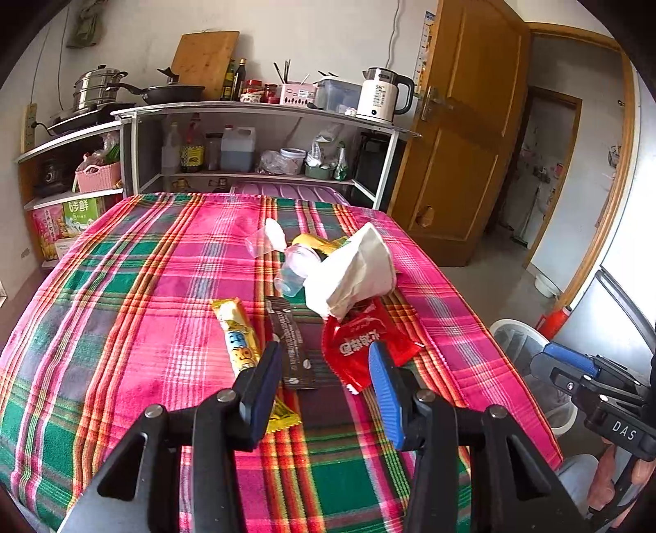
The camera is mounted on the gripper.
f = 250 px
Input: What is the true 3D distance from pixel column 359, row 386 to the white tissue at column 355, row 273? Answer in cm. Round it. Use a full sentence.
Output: As the crow flies, pixel column 359, row 386 to the white tissue at column 355, row 273 is 9 cm.
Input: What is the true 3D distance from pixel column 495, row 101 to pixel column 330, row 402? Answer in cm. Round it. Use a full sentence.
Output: As the crow flies, pixel column 495, row 101 to pixel column 330, row 402 is 158 cm.
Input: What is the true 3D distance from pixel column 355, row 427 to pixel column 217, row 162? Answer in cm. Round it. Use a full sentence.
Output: As the crow flies, pixel column 355, row 427 to pixel column 217, row 162 is 121 cm.
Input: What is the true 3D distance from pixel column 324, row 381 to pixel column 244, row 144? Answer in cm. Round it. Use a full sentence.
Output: As the crow flies, pixel column 324, row 381 to pixel column 244, row 144 is 112 cm.
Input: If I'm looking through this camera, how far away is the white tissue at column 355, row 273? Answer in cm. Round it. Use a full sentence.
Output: The white tissue at column 355, row 273 appears at a camera distance of 22 cm.
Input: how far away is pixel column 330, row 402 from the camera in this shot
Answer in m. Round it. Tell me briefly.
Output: The depth of pixel column 330, row 402 is 0.17 m.
